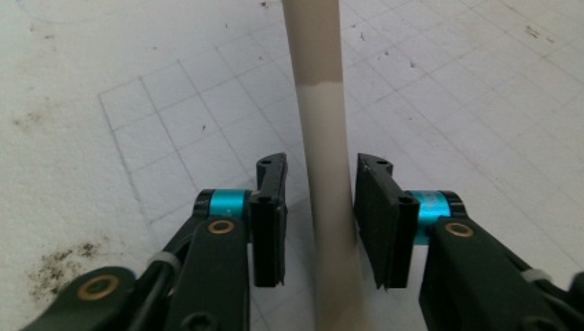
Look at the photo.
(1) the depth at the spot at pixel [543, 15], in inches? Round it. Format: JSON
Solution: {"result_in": 7}
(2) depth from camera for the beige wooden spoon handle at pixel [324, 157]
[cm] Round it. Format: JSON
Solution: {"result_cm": 9}
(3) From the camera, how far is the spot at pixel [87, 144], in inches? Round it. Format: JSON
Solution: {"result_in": 5}
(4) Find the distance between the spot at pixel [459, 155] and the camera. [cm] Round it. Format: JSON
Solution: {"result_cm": 12}
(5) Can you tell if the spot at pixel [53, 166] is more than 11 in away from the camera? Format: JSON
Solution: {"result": false}
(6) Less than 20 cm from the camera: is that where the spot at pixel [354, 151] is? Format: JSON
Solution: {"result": true}
